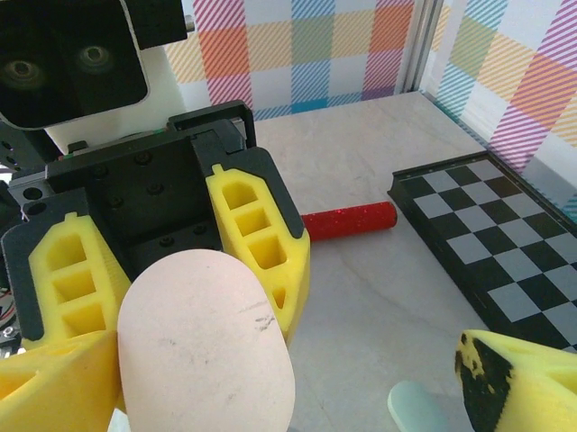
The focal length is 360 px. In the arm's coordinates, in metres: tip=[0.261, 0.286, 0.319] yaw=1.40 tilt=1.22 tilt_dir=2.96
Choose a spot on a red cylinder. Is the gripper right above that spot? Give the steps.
Red cylinder: at (352, 220)
Going straight down, the gripper lands at: (289, 350)
Offset right in the picture ≈ 0.098 m
Offset up in the picture ≈ 0.296 m
Picture right, in the arm's axes = (cos(yaw), sin(yaw)) = (cos(1.40), sin(1.40)) = (0.170, 0.985)
Picture up, in the arm's axes = (-sin(yaw), cos(yaw)) = (-0.985, 0.170)
Move = offset right × picture right + offset up × picture up = 0.098 × (0.170, 0.985) + 0.296 × (-0.985, 0.170) = (-0.275, 0.147) m
Target = tip + move = (0.261, 0.286) + (-0.275, 0.147) = (-0.014, 0.433) m
Distance to move = √((-0.275)² + 0.147²) = 0.312 m
Lined up (within 0.02 m)? 0.312 ≥ 0.02, so no
